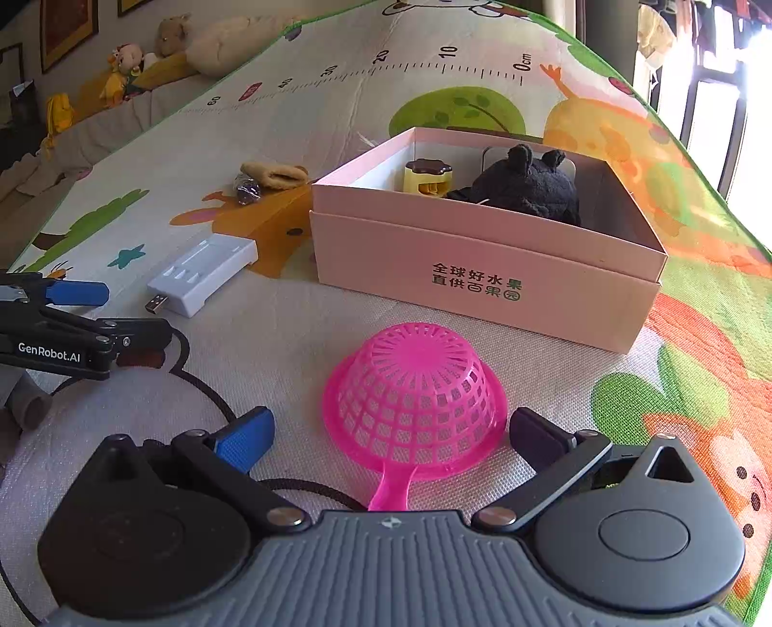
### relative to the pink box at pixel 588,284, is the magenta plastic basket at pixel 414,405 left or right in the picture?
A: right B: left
B

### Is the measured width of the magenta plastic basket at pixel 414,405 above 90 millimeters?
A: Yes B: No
B

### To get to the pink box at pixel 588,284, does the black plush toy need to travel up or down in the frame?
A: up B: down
B

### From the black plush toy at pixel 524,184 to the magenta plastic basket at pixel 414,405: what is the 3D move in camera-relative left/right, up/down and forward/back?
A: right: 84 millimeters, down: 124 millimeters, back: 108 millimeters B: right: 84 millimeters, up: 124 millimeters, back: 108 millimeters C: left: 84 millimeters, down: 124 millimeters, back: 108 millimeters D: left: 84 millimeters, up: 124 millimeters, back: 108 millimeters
C

